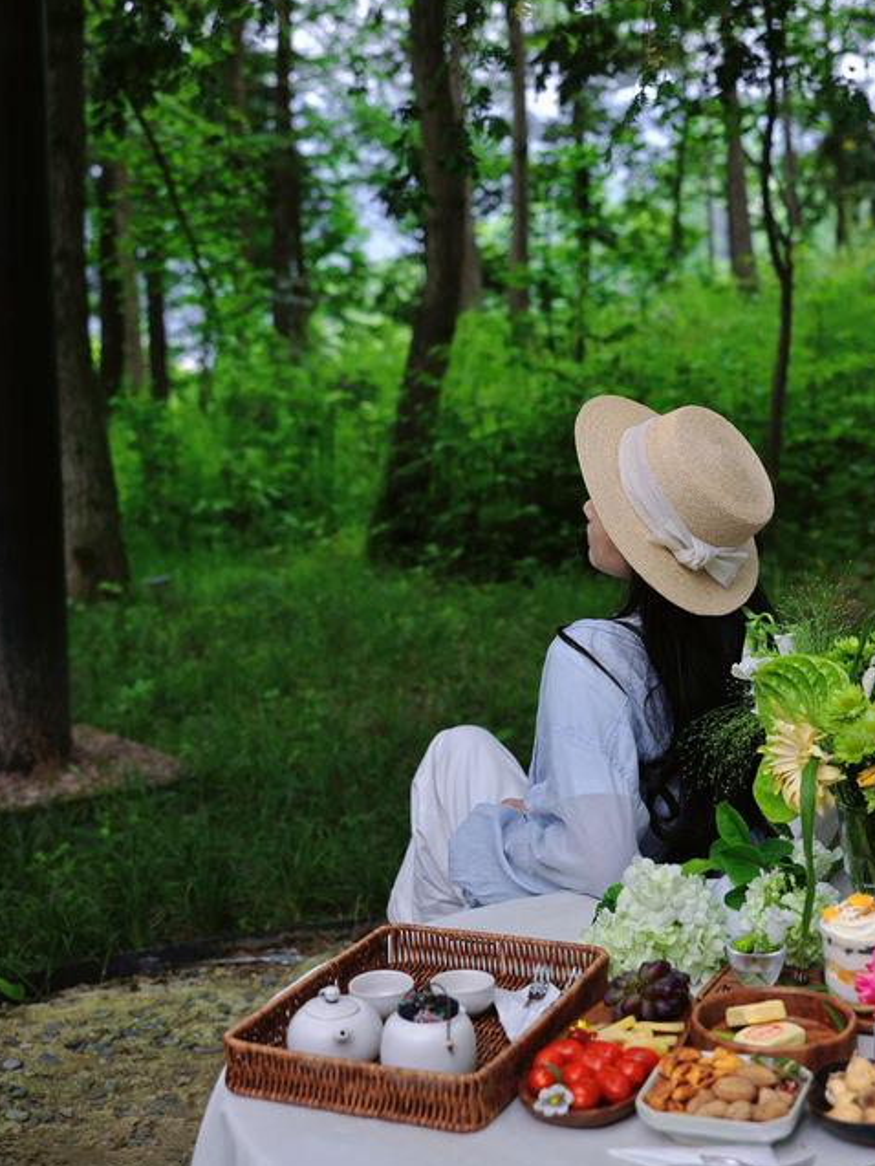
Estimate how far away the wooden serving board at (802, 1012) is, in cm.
188.7
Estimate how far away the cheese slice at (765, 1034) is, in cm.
181.8
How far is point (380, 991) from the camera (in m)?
2.05
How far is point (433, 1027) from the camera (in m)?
1.83
